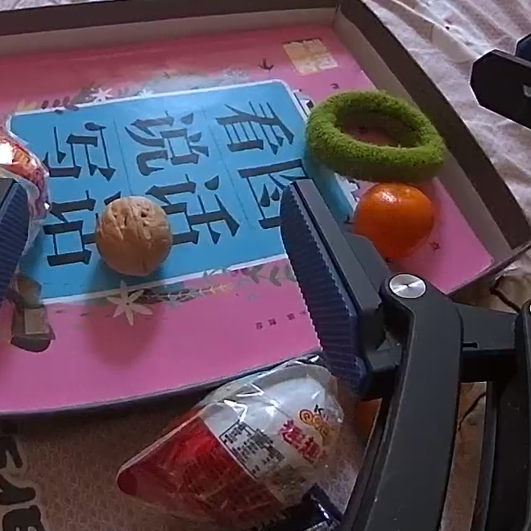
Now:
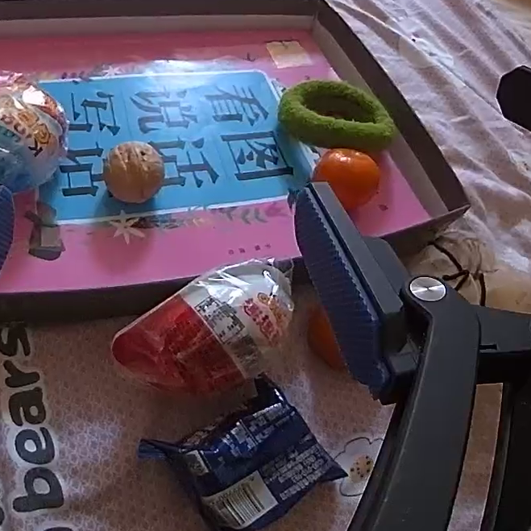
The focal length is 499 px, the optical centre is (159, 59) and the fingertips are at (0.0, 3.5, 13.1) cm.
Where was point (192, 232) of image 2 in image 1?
[210, 303]
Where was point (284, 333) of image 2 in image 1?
[333, 448]
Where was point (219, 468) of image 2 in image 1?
out of view
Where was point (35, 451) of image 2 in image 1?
out of view
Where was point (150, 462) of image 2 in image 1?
out of view
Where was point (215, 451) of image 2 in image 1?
out of view
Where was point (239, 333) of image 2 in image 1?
[277, 465]
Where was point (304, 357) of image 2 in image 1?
[350, 445]
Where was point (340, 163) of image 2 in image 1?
[387, 205]
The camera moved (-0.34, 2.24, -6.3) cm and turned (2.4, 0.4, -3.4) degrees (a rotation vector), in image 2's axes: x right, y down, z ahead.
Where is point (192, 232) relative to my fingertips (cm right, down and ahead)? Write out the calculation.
In image 1: (210, 303)
Lens distortion: too large to triangulate
Depth by eye: about 25.3 cm
Right of the camera: about 1.7 cm
Down from the camera: about 9.2 cm
Offset = (right, down, depth) - fingertips = (1.7, 9.2, 25.3) - (0.0, 3.5, 13.1) = (1.7, 5.7, 12.2) cm
Is that point where the fingertips would close? no
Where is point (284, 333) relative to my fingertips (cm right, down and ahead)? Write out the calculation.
In image 1: (333, 448)
Lens distortion: too large to triangulate
Depth by eye: about 17.5 cm
Right of the camera: about 5.1 cm
Down from the camera: about 11.1 cm
Offset = (right, down, depth) - fingertips = (5.1, 11.1, 17.5) - (0.0, 3.5, 13.1) = (5.1, 7.6, 4.4) cm
Is that point where the fingertips would close? no
